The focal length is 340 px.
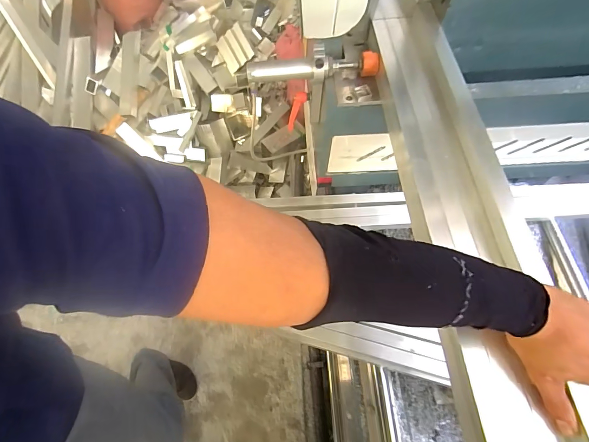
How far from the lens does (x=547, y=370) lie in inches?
13.48

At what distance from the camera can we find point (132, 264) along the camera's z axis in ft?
0.463

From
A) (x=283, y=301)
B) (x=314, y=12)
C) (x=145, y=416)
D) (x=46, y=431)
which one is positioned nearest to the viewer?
(x=283, y=301)

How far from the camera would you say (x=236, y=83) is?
139.3 centimetres

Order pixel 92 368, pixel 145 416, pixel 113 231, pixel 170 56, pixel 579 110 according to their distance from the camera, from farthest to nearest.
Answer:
pixel 170 56 → pixel 579 110 → pixel 145 416 → pixel 92 368 → pixel 113 231

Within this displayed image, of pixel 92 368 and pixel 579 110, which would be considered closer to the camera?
pixel 92 368

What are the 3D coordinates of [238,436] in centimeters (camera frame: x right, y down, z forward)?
(-19.5, 72.8, 112.9)

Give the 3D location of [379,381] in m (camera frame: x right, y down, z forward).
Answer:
(0.168, 0.327, 0.707)

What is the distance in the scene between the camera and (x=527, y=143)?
771mm

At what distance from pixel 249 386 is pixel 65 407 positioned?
87.3 cm

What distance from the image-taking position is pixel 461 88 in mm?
571

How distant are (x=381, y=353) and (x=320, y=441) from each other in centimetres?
44.9

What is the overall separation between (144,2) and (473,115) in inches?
71.63

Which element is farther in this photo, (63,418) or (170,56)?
(170,56)

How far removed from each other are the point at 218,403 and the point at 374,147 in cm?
101.0

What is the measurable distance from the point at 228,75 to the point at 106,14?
865mm

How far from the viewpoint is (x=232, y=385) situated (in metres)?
1.198

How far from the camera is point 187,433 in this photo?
1.151m

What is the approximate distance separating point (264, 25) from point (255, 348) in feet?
4.287

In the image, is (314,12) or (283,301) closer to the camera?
(283,301)

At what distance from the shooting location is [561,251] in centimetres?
81.7

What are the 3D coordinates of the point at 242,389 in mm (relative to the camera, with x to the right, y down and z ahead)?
(-190, 600, 1192)

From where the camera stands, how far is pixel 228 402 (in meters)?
1.172
